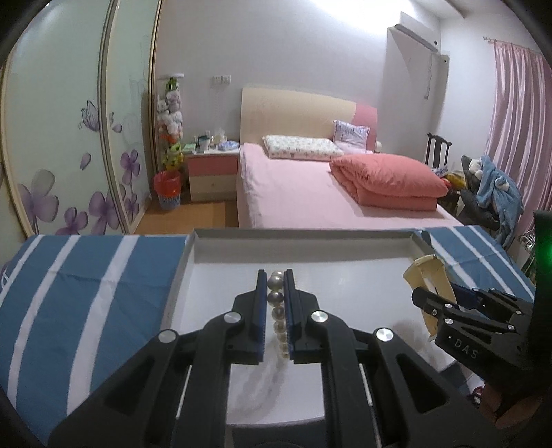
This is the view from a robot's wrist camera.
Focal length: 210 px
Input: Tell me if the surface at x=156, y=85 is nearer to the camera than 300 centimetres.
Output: Yes
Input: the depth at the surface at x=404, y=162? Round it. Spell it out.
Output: One hundred fourteen centimetres
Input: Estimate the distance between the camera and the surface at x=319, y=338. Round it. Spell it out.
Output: Seven centimetres
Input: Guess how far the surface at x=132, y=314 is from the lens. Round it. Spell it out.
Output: Seventeen centimetres
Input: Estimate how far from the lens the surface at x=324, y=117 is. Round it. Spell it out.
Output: One hundred eighty-nine centimetres
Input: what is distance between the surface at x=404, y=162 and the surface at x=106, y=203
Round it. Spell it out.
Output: One hundred ninety-four centimetres
